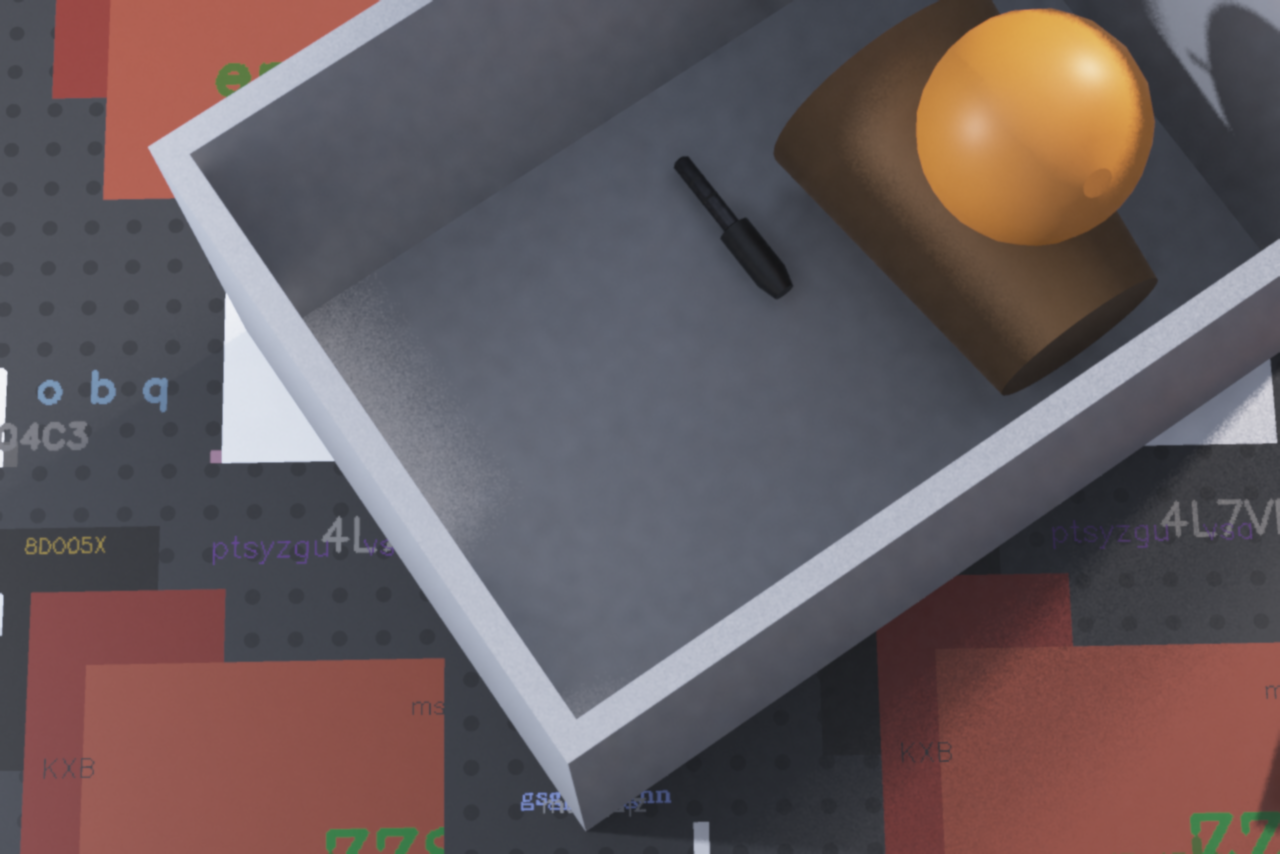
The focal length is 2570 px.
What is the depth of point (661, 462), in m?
0.84
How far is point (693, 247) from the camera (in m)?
0.85
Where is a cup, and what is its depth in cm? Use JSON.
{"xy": [924, 243], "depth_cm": 78.6}
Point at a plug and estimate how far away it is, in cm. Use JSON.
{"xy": [738, 234], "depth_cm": 84.4}
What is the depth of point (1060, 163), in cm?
71.5
